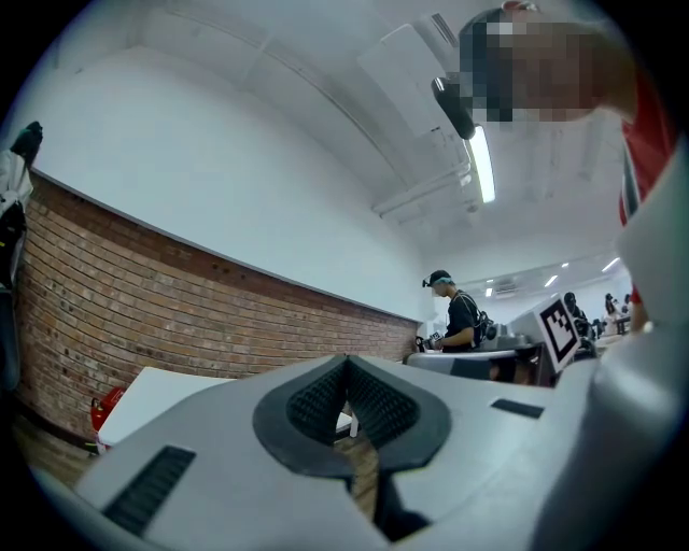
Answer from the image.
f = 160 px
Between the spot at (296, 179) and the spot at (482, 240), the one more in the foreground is the spot at (296, 179).
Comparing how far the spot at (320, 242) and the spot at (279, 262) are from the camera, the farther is the spot at (320, 242).
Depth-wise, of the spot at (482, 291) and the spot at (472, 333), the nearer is the spot at (472, 333).
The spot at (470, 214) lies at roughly 2.67 m from the camera.
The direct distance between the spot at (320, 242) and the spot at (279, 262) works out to 0.45 m.
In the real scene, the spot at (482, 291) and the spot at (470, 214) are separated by 2.76 m, point to point.
